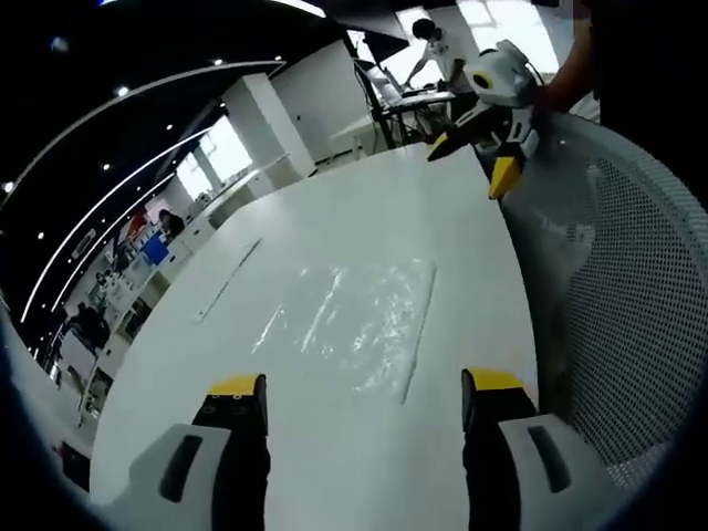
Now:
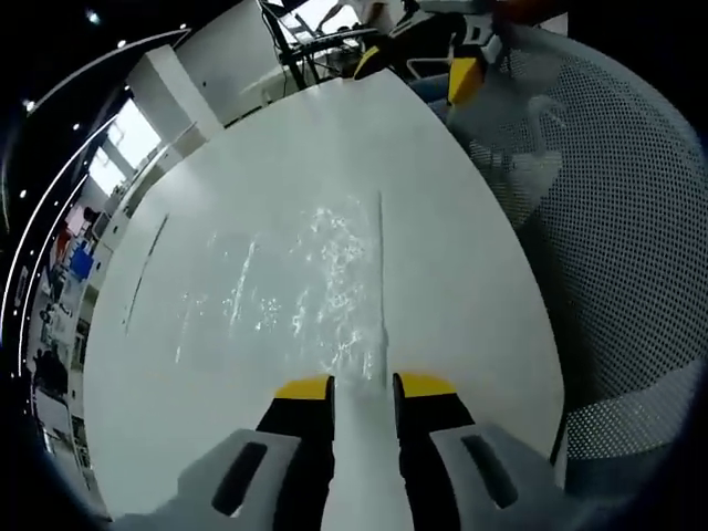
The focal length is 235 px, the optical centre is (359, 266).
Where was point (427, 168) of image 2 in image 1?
[474, 245]
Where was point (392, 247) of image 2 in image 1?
[435, 303]
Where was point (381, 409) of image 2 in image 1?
[399, 410]
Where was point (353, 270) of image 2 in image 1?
[405, 316]
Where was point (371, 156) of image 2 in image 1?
[435, 230]
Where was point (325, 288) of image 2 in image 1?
[383, 324]
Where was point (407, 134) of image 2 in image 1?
[466, 212]
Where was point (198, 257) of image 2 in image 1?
[286, 282]
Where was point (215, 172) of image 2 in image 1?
[306, 214]
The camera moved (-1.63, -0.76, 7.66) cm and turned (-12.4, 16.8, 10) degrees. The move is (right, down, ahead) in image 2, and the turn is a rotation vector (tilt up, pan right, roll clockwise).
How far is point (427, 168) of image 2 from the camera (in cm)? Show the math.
Same point in image 1: (474, 245)
Lens distortion: too large to triangulate
Estimated depth ≈ 21.9 cm
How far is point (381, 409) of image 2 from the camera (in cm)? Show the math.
Same point in image 1: (399, 410)
Lens distortion: too large to triangulate
Estimated depth ≈ 12.6 cm
